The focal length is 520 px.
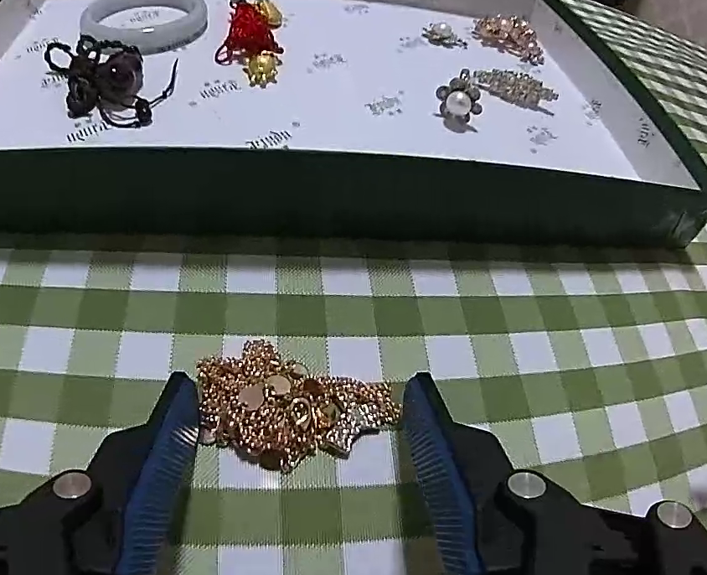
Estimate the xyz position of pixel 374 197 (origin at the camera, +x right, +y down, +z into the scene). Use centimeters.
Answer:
(0.6, -2.6, 15.1)

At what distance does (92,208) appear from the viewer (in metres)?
0.138

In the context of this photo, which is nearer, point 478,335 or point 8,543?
point 8,543

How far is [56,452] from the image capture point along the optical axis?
0.108 metres

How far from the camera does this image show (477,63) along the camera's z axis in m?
0.260

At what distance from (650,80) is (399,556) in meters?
0.368

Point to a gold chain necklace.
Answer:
[293,417]

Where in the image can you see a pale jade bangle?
[143, 20]

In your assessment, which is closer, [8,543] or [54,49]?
[8,543]

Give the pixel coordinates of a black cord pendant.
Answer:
(102,81)

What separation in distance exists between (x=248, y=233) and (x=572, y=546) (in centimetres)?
12.7

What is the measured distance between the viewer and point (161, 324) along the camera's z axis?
13.5 cm

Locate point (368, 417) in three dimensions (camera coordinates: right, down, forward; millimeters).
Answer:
(4, 33, 130)

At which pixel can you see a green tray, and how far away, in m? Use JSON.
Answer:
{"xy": [286, 209], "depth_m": 0.151}

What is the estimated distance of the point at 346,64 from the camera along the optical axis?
0.761 ft

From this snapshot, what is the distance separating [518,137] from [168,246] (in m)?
0.161

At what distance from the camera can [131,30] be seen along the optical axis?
0.203 meters

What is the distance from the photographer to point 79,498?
70 millimetres

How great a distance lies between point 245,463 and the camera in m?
0.118

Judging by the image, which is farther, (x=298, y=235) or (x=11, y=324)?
(x=298, y=235)

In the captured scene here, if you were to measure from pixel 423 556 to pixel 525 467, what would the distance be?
0.125ft
